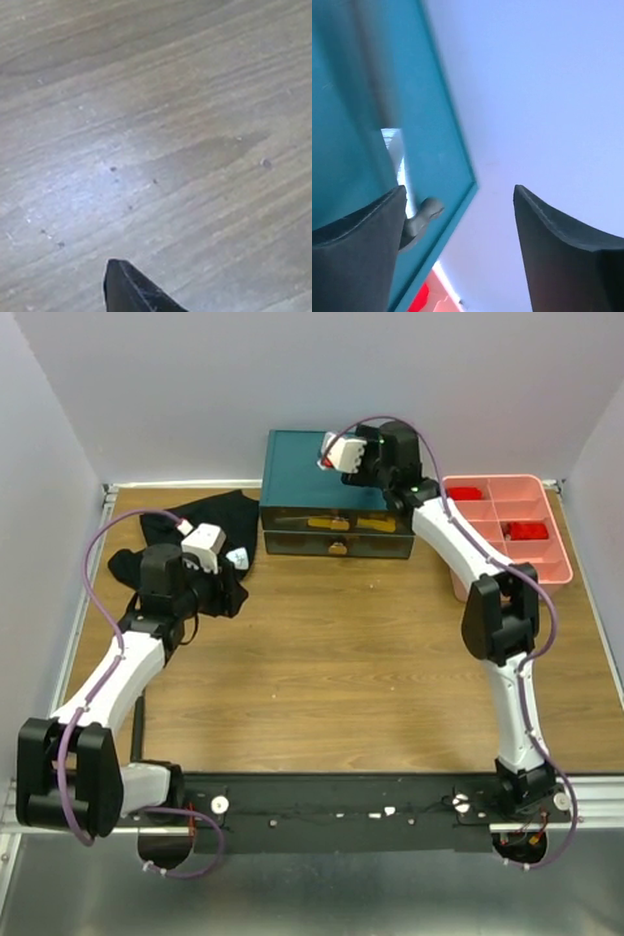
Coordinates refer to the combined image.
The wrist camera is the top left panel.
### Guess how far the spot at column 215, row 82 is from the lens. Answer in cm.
35.2 cm

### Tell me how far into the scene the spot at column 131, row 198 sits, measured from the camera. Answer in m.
0.314 m

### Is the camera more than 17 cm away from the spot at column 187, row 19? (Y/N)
Y

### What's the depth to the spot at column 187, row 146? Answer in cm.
33.4 cm

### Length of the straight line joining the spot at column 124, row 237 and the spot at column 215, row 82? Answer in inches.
4.0 in

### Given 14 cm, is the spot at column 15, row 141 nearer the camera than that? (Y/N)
N

